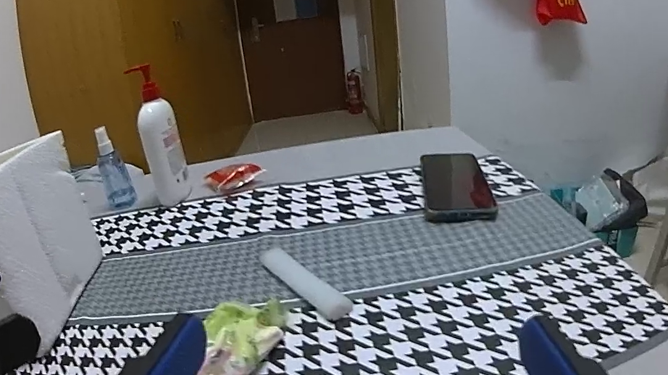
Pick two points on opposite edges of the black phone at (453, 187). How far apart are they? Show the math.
Physical size ≈ 7.9 cm
Endpoints: (422, 190), (488, 184)
Apparent size = √((488 - 422)² + (190 - 184)²) = 66 px
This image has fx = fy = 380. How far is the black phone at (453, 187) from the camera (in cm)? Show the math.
Distance = focal length · physical size / apparent size = 380 · 7.9 / 66 = 45.5 cm
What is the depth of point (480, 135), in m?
1.476
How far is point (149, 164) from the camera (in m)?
0.450
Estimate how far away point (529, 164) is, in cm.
156.2
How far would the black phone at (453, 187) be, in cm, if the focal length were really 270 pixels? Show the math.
Distance = focal length · physical size / apparent size = 270 · 7.9 / 66 = 32.3 cm
